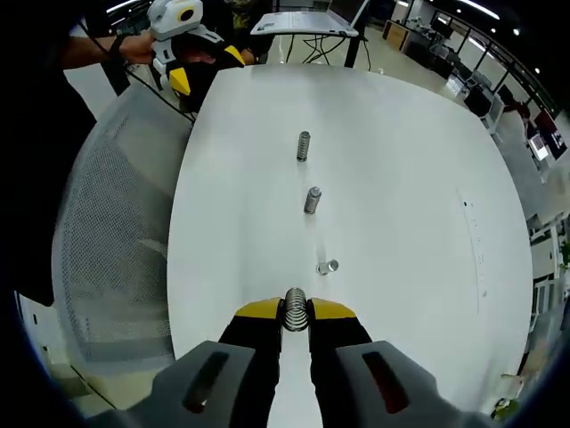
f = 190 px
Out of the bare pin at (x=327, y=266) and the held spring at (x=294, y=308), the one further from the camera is the bare pin.
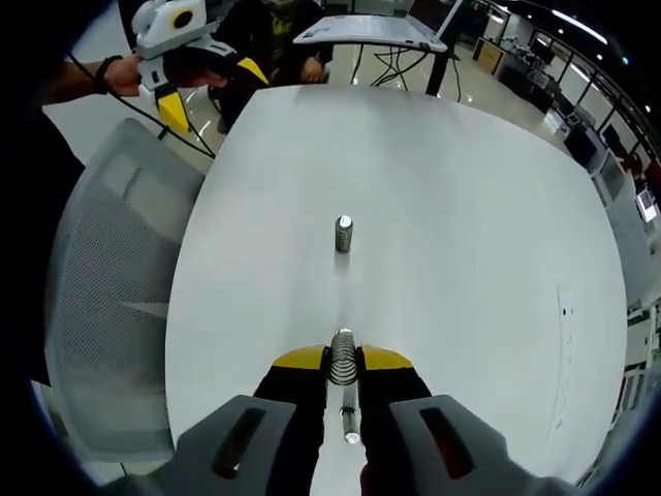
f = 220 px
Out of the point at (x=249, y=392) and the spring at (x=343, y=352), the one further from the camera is the point at (x=249, y=392).
